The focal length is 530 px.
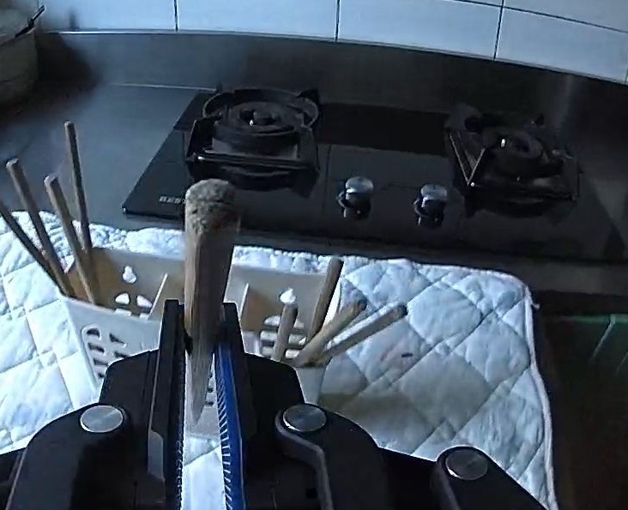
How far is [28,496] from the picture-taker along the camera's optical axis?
0.198 ft

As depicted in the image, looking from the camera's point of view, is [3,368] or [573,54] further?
[573,54]

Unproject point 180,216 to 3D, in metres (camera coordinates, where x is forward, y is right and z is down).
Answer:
(0.688, -0.177, -0.051)

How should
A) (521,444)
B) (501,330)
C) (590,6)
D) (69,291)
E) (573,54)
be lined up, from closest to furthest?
(69,291)
(521,444)
(501,330)
(590,6)
(573,54)

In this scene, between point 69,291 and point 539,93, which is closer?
point 69,291

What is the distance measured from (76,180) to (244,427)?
0.324 m

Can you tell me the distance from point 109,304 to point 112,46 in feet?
2.603

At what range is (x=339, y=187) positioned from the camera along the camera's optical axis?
0.780 m

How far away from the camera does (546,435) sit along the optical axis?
43.9 centimetres

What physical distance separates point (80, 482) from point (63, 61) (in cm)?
115.8

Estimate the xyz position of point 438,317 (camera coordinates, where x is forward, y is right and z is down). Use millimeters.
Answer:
(554, 135, 68)

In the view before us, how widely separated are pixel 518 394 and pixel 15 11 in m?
1.101

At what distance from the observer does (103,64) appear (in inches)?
39.74

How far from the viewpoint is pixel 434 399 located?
1.557ft

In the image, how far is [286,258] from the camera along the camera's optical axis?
607mm

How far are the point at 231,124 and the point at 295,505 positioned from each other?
78.9cm

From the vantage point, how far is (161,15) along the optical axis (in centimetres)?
96.9

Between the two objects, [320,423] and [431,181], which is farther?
[431,181]

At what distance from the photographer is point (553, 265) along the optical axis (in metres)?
0.679

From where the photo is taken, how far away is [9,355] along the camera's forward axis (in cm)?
45.0

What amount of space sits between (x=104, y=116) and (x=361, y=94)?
1.670 ft

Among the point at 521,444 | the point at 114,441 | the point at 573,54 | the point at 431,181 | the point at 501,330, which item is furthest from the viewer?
the point at 573,54

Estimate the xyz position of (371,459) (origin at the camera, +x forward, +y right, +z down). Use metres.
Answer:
(0.079, 0.010, 0.032)
